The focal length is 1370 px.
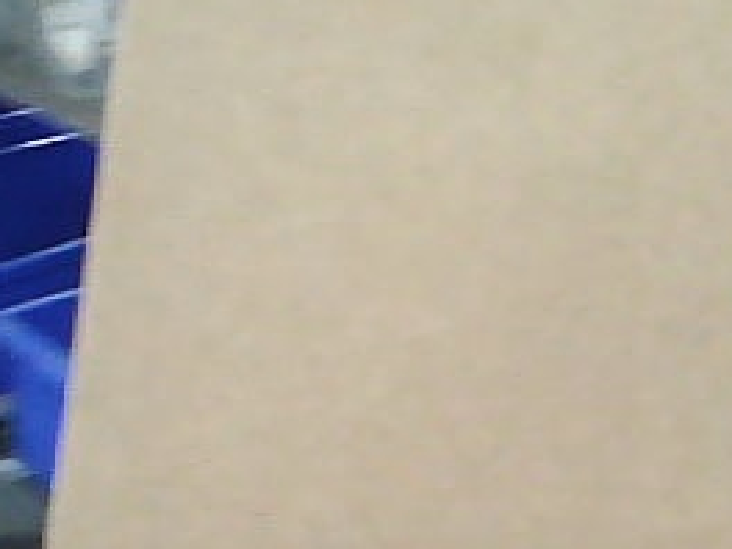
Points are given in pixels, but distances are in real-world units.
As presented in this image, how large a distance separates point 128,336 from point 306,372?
0.036ft

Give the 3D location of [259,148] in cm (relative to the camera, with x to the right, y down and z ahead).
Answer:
(-0.7, -0.8, 8.5)

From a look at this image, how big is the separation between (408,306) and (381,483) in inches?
0.43

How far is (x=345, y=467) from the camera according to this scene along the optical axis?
3.29 inches

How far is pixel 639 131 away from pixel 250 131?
0.079 ft

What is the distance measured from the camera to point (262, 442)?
84 mm

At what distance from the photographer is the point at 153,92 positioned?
3.37 inches

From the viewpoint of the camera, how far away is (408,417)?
84mm

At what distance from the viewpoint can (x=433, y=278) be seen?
8.4 cm

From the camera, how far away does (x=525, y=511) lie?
0.083 metres

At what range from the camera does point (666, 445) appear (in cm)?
8.3

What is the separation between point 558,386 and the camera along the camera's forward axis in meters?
0.083

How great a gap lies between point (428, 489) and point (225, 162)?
0.024m

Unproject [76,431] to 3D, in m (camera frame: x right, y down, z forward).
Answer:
(-0.017, 0.009, 0.084)

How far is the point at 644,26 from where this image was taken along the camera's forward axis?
0.084 m

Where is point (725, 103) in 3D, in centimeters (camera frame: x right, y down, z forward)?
(2.2, -1.1, 8.4)

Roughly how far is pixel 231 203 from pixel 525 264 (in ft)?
0.061
